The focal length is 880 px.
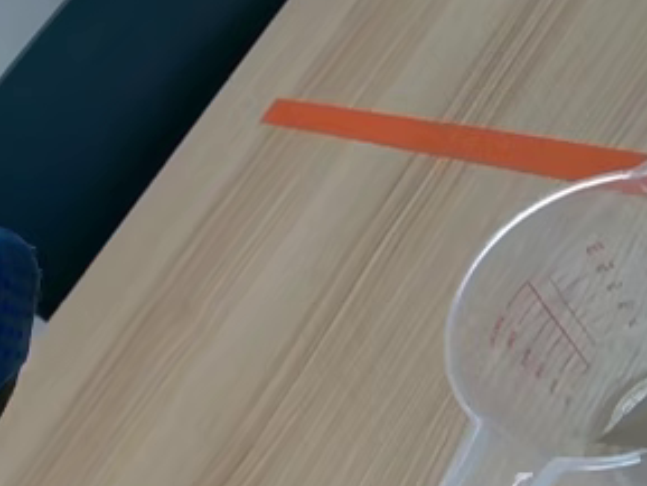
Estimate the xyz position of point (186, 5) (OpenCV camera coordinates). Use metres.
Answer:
(-0.102, -0.177, 0.665)

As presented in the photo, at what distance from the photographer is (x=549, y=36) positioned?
0.45 meters

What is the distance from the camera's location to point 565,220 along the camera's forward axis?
0.885ft

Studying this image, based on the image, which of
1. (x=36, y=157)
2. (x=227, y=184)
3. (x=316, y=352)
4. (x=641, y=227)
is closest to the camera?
(x=641, y=227)

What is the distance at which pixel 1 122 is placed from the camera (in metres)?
0.62

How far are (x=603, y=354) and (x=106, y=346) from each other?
0.972 ft

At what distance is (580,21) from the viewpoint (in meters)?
0.44

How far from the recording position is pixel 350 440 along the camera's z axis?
1.208ft

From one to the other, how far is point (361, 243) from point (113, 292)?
6.99 inches

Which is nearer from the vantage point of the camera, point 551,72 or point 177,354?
point 551,72

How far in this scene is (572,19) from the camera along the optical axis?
450 millimetres

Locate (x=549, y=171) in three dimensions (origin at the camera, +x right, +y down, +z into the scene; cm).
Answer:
(10.0, -3.2, 39.5)

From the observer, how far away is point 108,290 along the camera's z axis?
53.8 centimetres

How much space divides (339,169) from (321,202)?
0.02 m

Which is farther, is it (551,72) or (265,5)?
(265,5)

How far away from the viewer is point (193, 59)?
2.181 ft

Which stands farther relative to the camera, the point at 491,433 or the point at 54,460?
the point at 54,460

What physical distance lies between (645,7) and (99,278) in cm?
34.6

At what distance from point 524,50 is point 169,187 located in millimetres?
239

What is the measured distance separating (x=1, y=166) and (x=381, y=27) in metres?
0.28

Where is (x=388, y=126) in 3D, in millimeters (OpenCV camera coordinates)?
(35, -62, 479)

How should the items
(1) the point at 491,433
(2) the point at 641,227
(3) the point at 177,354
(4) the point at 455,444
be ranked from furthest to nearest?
(3) the point at 177,354 > (4) the point at 455,444 > (2) the point at 641,227 > (1) the point at 491,433

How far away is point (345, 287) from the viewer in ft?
1.39
